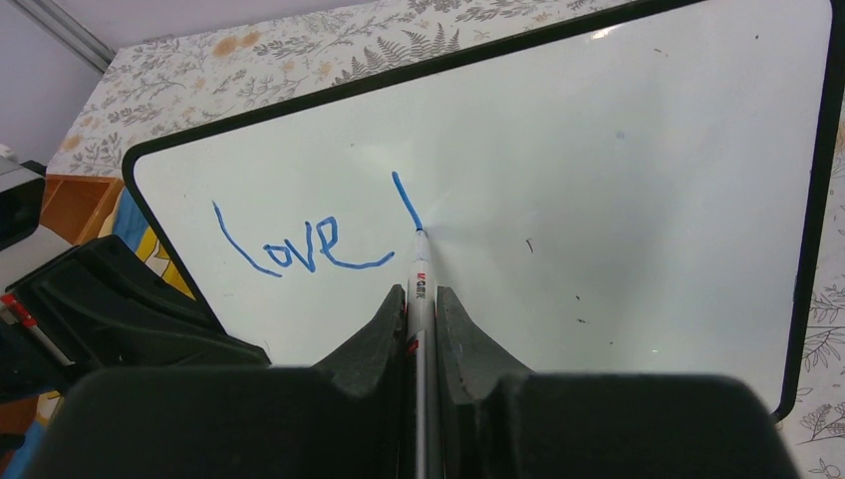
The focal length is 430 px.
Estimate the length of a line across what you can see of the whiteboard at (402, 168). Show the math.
Actual size ~ 28.0 cm
Edges: (148, 145), (805, 205)
Size in pixels = sqrt((805 - 148)**2 + (205 - 145)**2) = 660 px
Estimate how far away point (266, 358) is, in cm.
26.1
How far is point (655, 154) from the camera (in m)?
0.160
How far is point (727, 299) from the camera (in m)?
0.184
